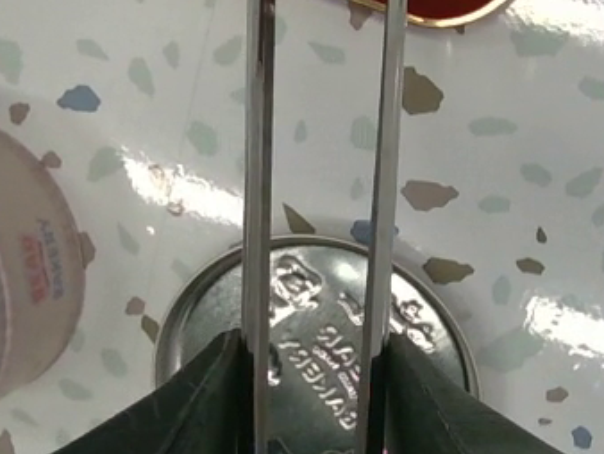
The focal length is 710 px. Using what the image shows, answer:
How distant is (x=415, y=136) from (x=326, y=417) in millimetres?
123

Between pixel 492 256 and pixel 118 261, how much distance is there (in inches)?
6.24

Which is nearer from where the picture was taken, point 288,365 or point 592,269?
point 592,269

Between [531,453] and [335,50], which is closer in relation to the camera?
[531,453]

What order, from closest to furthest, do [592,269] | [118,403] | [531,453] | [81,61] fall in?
[531,453] → [592,269] → [81,61] → [118,403]

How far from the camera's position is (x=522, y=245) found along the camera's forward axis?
265 mm

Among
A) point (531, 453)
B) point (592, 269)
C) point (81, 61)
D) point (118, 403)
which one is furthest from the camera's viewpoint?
point (118, 403)

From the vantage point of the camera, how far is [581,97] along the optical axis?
0.820 ft

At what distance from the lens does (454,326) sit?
272 mm

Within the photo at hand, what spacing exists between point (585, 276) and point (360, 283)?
0.282ft

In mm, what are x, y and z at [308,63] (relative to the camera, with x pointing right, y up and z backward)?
(3, 62, -272)

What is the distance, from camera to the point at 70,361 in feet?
1.069

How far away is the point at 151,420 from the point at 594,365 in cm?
22.0

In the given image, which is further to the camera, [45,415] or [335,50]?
[45,415]

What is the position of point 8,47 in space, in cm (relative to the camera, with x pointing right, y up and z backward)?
(-12.4, 7.6, -30.3)

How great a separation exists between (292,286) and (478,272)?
0.246ft

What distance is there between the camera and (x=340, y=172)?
0.277 metres

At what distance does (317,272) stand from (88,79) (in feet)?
0.407

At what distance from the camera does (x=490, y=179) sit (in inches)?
10.37

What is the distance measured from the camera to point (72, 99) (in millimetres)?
300

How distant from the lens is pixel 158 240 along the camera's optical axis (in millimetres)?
303

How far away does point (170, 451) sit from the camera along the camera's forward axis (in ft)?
0.271

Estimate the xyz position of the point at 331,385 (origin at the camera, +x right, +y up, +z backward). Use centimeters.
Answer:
(1.2, -6.7, -29.3)
